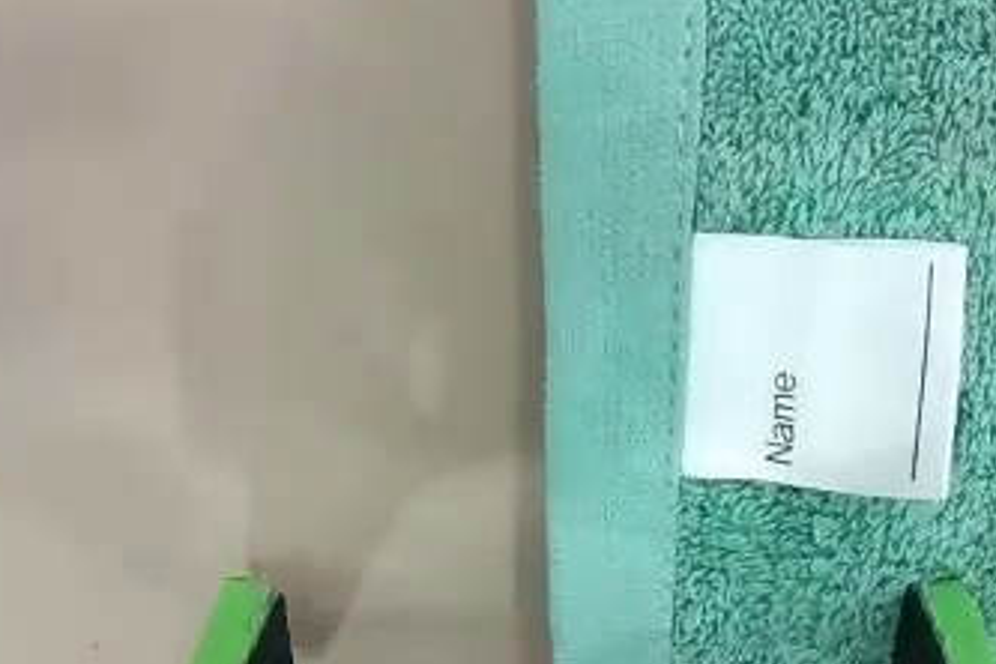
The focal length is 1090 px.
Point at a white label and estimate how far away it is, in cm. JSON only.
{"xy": [824, 342], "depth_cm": 12.6}
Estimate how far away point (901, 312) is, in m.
0.124
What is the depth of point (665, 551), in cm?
13.8
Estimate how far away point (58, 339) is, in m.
0.133
